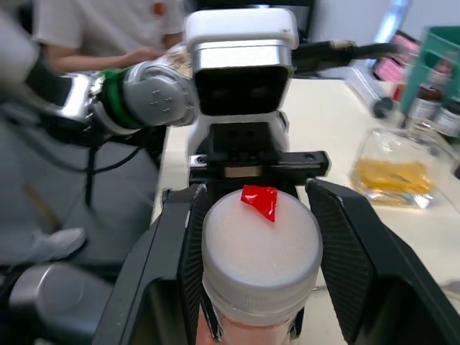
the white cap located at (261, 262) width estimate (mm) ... 34
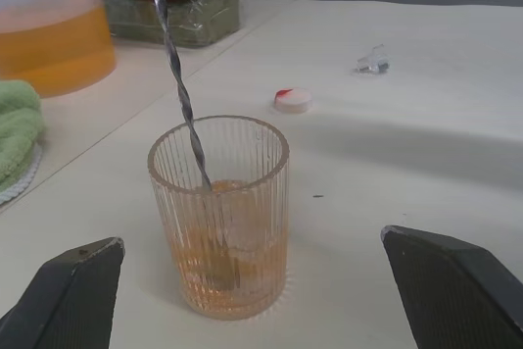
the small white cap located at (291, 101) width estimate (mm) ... 37
